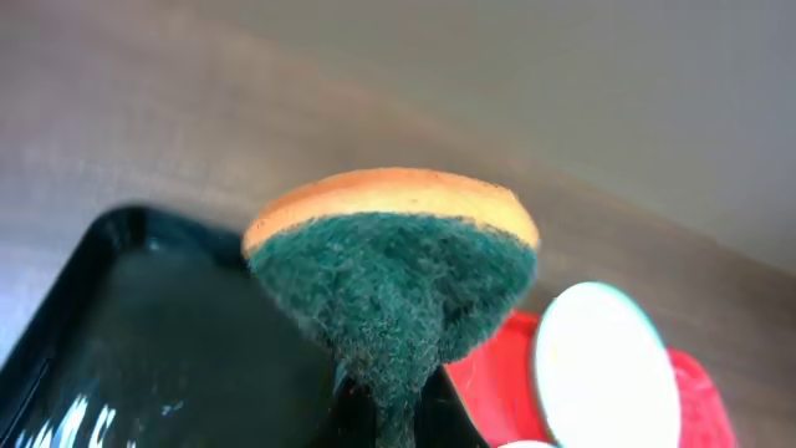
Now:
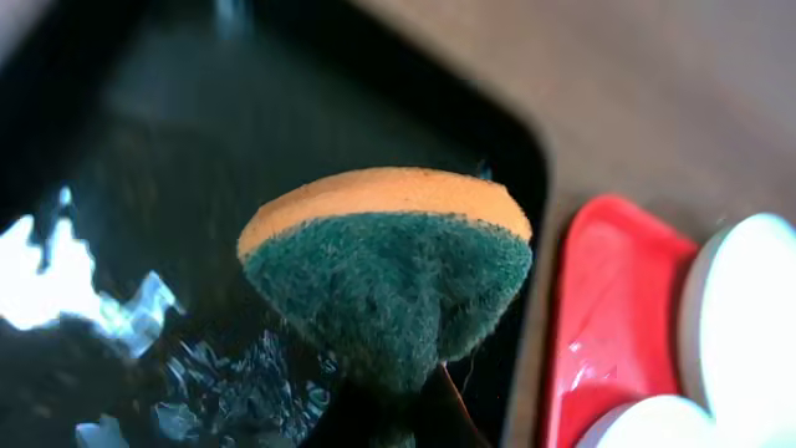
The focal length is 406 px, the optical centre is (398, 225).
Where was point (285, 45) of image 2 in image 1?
[196, 254]
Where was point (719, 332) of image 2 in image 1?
[577, 377]
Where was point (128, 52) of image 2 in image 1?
[95, 287]
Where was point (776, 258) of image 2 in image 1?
[607, 309]
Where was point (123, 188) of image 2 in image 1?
[96, 373]
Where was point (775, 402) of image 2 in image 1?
[638, 424]
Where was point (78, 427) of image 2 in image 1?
out of view
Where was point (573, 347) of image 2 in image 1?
hidden
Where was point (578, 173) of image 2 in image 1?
hidden
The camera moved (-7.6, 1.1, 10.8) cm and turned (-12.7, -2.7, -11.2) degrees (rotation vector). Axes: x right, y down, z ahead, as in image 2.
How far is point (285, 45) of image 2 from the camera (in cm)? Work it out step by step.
Match in image 1: (196, 254)
Lens distortion: small
With the camera's turn undone = (196, 254) rotated by (12.7, 2.7, 11.2) degrees = (223, 126)
Disparity in y = 126 - 45 = 81 px
Pixels from centre = 126 - 225 = -99 px
Depth = (focal length × move down - pixels from centre × move ahead) / disparity = (406 × 1.1 - (-99) × 10.8) / 81 = (446.6 - (-1069.2)) / 81 = 1515.8 / 81 = 18.7 cm
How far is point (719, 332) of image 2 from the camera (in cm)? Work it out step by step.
Match in image 1: (577, 377)
Lens distortion: small
With the camera's turn undone = (577, 377) rotated by (12.7, 2.7, 11.2) degrees = (565, 315)
Disparity in x = 565 - 719 = -154 px
Pixels from centre = 565 - 398 = 167 px
Depth = (focal length × move right - pixels from centre × move ahead) / disparity = (406 × (-7.6) - 167 × 10.8) / (-154) = (-3085.6 - 1803.6) / (-154) = -4889.2 / (-154) = 31.7 cm
